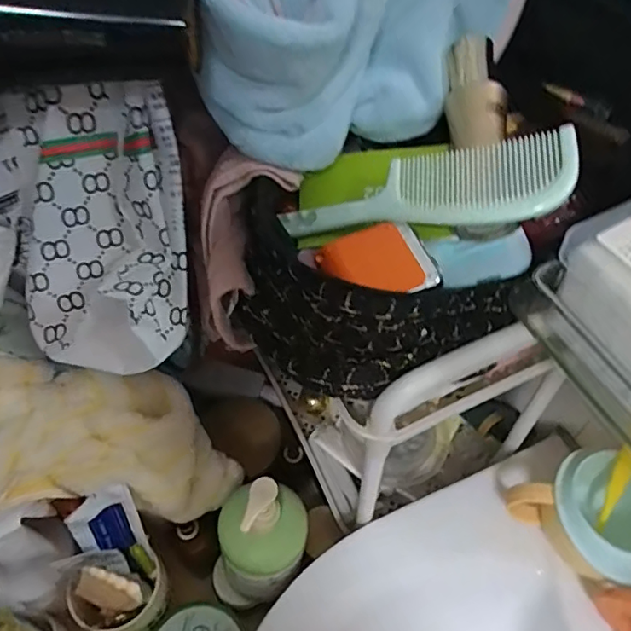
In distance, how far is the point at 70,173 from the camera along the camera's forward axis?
32.9 centimetres

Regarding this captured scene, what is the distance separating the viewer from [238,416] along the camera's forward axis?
25.34 inches

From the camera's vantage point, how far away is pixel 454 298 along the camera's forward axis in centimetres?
30.9

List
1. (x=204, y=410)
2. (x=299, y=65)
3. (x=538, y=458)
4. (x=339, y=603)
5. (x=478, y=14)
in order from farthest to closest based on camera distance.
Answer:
1. (x=204, y=410)
2. (x=538, y=458)
3. (x=339, y=603)
4. (x=478, y=14)
5. (x=299, y=65)

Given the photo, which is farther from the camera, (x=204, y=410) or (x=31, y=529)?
(x=204, y=410)

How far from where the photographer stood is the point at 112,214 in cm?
35.1

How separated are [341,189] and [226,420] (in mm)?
355

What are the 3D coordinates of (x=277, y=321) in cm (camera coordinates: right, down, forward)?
(-2.4, 0.4, 34.5)

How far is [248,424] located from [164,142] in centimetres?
38.4

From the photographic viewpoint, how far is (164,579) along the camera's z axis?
503 millimetres

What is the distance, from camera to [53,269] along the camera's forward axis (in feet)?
1.119

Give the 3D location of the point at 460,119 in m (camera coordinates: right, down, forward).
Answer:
(0.091, -0.123, 0.343)

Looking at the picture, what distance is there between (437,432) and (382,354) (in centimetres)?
28.7

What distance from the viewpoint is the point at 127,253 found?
0.349 metres

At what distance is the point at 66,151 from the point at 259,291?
14.0cm

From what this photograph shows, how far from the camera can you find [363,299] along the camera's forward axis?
28.7 cm

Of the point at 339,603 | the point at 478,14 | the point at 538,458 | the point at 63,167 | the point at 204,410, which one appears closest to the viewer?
the point at 63,167

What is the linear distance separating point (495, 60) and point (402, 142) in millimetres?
87

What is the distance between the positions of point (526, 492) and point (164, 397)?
304 mm

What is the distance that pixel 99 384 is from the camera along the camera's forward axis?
0.456 metres

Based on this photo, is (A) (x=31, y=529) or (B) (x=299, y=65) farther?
(A) (x=31, y=529)

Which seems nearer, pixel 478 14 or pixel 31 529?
pixel 478 14

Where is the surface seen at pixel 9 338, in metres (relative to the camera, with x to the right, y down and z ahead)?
(-0.254, 0.019, 0.455)
